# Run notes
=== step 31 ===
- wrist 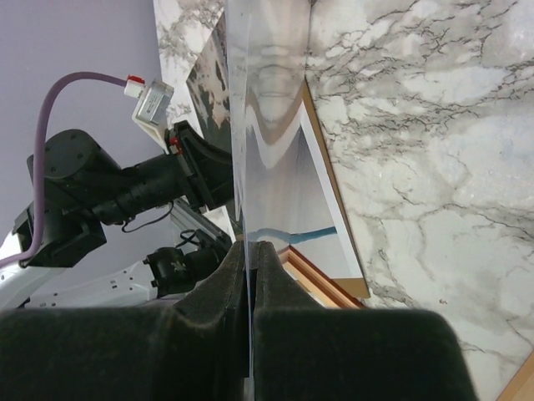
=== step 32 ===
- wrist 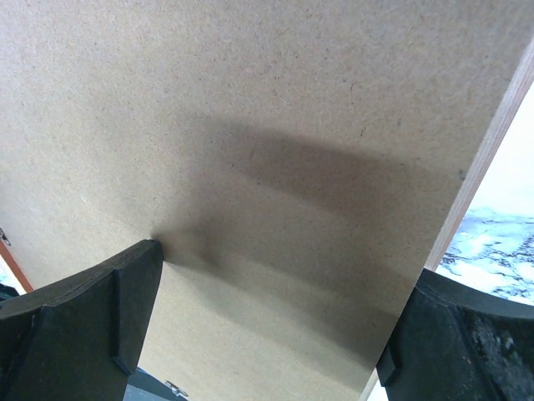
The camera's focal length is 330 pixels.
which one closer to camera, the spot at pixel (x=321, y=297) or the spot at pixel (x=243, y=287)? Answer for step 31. Out of the spot at pixel (x=321, y=297) and the spot at pixel (x=243, y=287), closest to the camera is the spot at pixel (x=243, y=287).
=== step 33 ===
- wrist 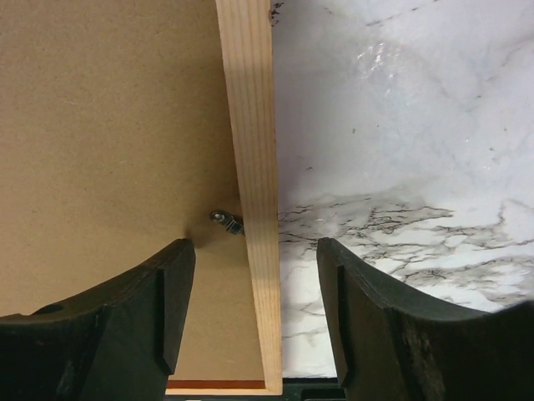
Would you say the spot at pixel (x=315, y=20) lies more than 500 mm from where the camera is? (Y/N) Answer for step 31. N
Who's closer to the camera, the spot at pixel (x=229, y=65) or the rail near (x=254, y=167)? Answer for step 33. Of the spot at pixel (x=229, y=65) and the rail near (x=254, y=167), nearest the camera position is the spot at pixel (x=229, y=65).
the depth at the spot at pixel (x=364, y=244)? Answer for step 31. In camera coordinates, the spot at pixel (x=364, y=244) has a depth of 355 mm.
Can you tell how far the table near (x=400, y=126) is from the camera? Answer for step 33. The z-distance from the camera to the table near (x=400, y=126) is 124 mm.
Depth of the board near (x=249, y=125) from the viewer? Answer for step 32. The z-distance from the camera to the board near (x=249, y=125) is 89 mm.
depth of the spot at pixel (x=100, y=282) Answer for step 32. The spot at pixel (x=100, y=282) has a depth from the camera of 95 mm.
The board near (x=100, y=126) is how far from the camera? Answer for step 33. The camera's distance to the board near (x=100, y=126) comes out to 121 mm.
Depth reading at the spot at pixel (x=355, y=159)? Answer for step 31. The camera's distance to the spot at pixel (x=355, y=159) comes out to 338 mm.
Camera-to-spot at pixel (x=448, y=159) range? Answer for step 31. The estimated depth of the spot at pixel (x=448, y=159) from the camera is 261 mm.
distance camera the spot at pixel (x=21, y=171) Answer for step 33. The distance between the lens and the spot at pixel (x=21, y=171) is 136 mm.
